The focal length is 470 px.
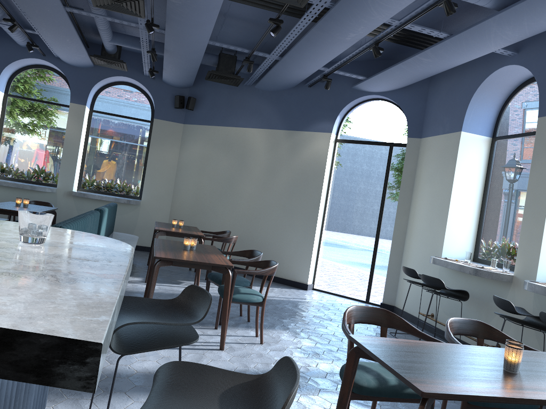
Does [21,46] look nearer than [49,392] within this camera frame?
No

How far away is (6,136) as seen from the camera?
9330mm

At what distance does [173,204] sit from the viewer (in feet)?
31.6

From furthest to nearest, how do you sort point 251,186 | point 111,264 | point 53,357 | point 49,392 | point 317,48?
point 251,186 > point 317,48 > point 49,392 > point 111,264 > point 53,357

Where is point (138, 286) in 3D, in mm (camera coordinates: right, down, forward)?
(-1767, 1085, 6230)

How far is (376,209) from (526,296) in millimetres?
3146

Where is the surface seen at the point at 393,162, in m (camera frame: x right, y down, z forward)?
(1.93, -0.68, 7.58)

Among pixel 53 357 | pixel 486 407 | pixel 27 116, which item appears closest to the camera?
pixel 53 357

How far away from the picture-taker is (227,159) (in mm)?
9012

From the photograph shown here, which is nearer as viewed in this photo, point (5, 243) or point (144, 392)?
point (5, 243)

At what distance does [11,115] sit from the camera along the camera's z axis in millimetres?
9340

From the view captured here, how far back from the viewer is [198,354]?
3990mm

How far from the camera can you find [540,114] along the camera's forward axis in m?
4.95

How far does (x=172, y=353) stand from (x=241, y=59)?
6238mm

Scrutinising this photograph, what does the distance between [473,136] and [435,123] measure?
0.70 metres

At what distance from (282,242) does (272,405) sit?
7.07 meters

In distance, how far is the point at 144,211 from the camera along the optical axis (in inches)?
375

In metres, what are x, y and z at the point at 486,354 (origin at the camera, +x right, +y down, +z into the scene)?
(1.10, 0.78, 2.43)

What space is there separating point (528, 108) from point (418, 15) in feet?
6.90

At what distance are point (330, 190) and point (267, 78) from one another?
2173mm

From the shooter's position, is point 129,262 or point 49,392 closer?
point 129,262

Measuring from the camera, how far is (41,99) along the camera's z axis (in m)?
9.45

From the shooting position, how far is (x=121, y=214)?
9.43 m
